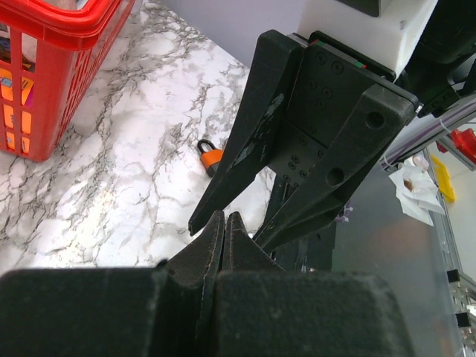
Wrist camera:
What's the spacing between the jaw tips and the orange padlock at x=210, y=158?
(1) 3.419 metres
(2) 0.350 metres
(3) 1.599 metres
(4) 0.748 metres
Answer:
(2)
